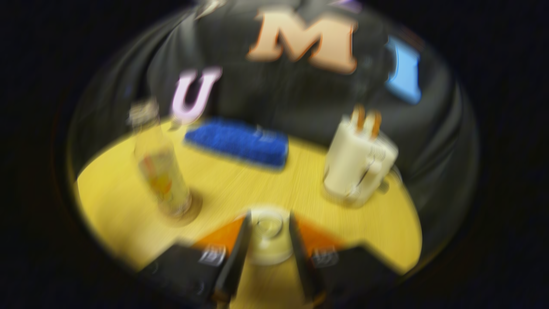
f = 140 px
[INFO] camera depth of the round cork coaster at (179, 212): 17.4 cm
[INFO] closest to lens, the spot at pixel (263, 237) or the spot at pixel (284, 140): the spot at pixel (263, 237)
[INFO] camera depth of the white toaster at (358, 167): 22.9 cm
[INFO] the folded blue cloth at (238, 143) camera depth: 37.8 cm
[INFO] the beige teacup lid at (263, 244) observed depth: 12.0 cm
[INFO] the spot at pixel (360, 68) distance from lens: 29.8 cm
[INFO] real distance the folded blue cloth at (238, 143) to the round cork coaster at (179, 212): 25.9 cm
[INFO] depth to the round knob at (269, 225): 13.7 cm
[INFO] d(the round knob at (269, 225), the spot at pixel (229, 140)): 31.4 cm
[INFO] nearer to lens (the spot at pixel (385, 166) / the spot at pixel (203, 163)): the spot at pixel (385, 166)
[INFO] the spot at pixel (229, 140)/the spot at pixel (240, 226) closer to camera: the spot at pixel (240, 226)
